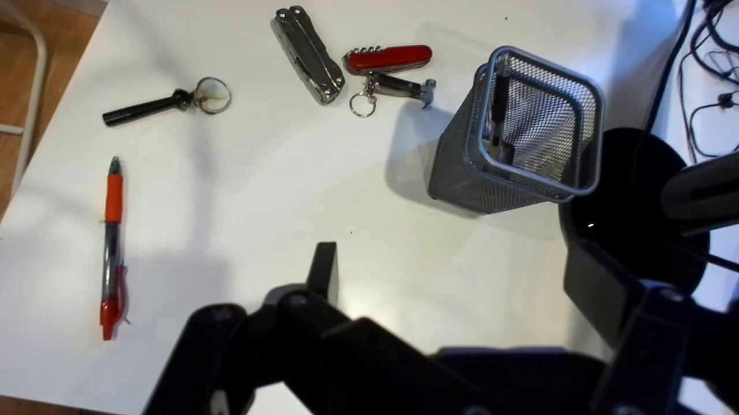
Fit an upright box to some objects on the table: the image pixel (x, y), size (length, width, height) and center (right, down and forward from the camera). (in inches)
1. mesh pencil holder: [527, 130], [4.3, 3.5, 5.2], [4.4, -2.0, 14.5] in

